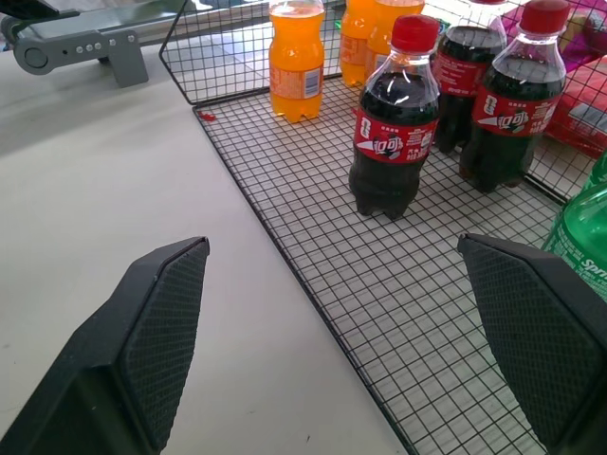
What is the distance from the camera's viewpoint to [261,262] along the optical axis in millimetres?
298

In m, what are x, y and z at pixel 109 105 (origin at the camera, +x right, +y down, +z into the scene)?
(-0.245, -0.155, 0.477)

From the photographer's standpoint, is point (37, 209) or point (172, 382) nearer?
point (172, 382)

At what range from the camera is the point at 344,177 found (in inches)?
14.89

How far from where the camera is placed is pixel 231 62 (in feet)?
1.868

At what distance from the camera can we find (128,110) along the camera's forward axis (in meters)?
0.468

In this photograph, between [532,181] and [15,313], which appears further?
[532,181]

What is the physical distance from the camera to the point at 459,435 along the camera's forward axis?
20.9 centimetres

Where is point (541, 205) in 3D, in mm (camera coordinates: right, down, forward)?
(227, -20, 351)

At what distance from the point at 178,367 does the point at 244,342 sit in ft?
0.589

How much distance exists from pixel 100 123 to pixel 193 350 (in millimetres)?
444

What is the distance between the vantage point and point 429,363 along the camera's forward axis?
0.241 metres

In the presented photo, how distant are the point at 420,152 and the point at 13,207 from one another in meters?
0.365

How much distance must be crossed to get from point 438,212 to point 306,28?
0.228m

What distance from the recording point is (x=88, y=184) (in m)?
0.365

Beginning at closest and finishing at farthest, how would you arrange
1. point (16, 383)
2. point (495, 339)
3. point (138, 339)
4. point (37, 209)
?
point (138, 339)
point (495, 339)
point (16, 383)
point (37, 209)

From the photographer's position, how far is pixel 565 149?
0.404m

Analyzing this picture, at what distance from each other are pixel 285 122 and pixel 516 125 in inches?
9.73

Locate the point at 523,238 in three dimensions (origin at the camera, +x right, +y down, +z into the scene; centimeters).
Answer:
(19.2, 1.1, 32.0)

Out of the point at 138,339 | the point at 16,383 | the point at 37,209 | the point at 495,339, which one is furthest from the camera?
the point at 37,209

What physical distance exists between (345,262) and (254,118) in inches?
9.71

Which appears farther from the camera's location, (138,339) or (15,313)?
(15,313)

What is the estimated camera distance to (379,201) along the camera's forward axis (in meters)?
0.326
